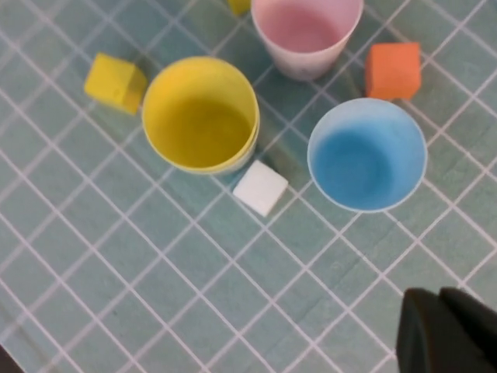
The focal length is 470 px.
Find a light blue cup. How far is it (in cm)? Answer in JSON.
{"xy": [368, 153], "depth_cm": 39.4}
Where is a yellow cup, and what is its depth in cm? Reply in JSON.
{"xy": [200, 108], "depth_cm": 37.5}
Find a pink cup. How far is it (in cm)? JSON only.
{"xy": [306, 34], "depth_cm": 40.7}
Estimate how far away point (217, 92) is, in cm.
35.7
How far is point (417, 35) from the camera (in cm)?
40.6
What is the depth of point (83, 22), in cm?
43.7
